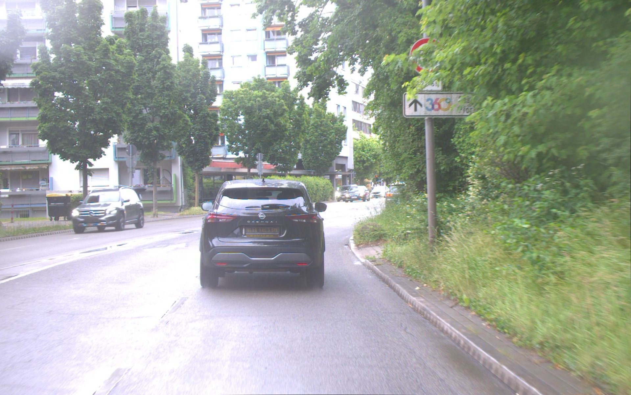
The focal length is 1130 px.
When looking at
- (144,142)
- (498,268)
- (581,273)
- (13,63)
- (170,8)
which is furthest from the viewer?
(170,8)

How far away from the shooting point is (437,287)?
50.2 ft

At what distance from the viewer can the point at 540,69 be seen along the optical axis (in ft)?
45.3

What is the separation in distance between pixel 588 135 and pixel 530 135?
68 cm

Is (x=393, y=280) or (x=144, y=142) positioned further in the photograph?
(x=144, y=142)

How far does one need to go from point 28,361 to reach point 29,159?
210 feet

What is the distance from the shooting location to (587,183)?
44.7 feet

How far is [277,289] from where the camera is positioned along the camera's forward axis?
609 inches

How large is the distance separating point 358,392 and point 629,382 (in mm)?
2298

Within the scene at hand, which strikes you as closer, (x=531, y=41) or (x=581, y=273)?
(x=581, y=273)

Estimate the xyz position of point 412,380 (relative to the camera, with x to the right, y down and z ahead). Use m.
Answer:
(0.82, 1.52, 9.24)

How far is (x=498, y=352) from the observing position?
10.00m

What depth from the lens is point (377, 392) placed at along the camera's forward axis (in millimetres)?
8653

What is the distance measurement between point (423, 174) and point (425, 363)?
17690 millimetres

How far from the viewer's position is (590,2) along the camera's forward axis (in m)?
14.6

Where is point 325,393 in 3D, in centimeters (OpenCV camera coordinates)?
(9, 150, 851)

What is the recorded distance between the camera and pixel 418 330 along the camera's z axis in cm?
1238

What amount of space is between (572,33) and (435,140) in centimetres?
1416

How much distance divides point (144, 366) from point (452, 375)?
2656 millimetres

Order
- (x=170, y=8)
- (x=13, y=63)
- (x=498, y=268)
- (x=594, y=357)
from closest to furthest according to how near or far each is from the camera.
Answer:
(x=594, y=357), (x=498, y=268), (x=13, y=63), (x=170, y=8)

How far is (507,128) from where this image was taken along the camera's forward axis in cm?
1419

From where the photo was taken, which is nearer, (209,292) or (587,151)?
(587,151)

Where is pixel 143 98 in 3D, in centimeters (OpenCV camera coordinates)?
(-912, -503, 6047)
